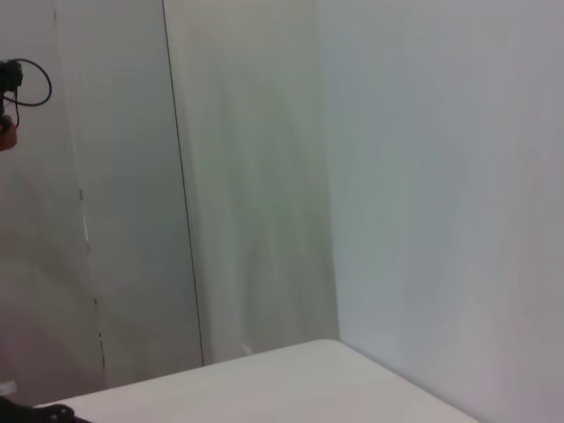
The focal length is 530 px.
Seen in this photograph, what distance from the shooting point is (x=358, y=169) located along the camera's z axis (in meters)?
0.738

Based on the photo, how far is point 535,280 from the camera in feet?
1.609

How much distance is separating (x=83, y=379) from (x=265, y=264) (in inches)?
27.71

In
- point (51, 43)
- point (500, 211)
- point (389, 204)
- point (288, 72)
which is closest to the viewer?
point (500, 211)

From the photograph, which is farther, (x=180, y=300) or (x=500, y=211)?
(x=180, y=300)

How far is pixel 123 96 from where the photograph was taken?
145.8 centimetres

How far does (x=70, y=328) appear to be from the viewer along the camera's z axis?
1.438m

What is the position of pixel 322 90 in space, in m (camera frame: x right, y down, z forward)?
(0.053, -0.185, 0.805)

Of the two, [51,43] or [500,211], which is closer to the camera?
[500,211]

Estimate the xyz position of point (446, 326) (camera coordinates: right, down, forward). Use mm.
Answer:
(183, 131, 619)

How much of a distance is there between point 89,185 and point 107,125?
0.550 feet

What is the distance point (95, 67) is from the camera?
143.8cm

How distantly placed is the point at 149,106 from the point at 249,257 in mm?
577

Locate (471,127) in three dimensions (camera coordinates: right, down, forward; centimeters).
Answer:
(18.3, -8.5, 53.4)

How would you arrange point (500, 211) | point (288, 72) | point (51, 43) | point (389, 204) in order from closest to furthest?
1. point (500, 211)
2. point (389, 204)
3. point (288, 72)
4. point (51, 43)

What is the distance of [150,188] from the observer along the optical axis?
4.855 feet

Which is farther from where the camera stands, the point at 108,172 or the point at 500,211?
the point at 108,172

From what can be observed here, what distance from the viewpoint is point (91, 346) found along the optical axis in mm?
1461

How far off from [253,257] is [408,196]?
0.577m

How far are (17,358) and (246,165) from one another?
0.824m

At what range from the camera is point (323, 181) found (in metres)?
0.844

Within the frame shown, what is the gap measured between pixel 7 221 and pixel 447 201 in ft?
3.824

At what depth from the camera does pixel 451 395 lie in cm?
62.6
